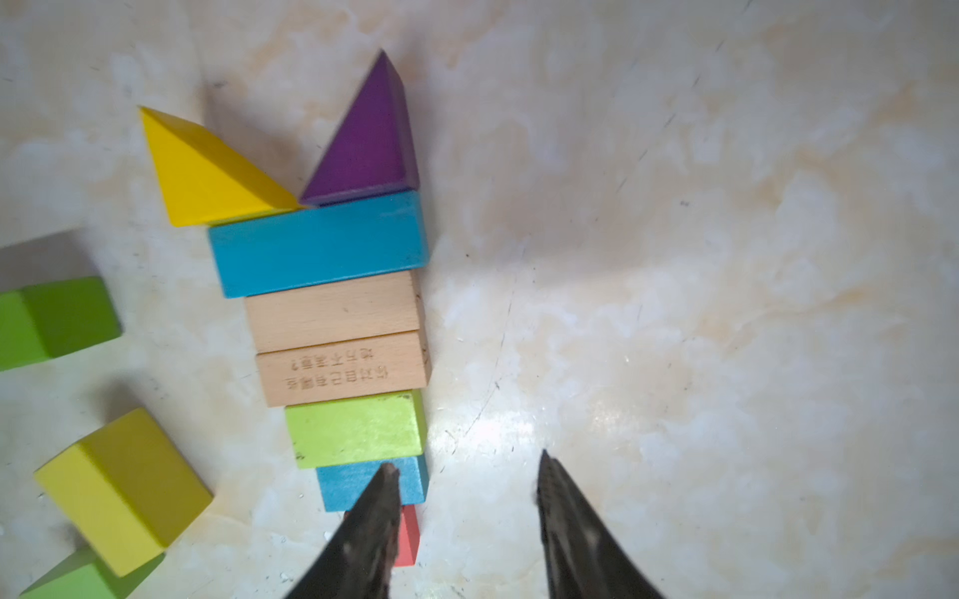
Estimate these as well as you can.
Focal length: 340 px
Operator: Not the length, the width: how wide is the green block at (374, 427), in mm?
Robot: 29
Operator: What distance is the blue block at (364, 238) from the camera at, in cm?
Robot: 13.8
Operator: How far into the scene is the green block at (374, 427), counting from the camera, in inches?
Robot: 6.0
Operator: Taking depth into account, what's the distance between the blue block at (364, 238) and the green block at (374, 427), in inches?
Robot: 3.1
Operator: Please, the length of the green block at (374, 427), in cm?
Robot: 6.3
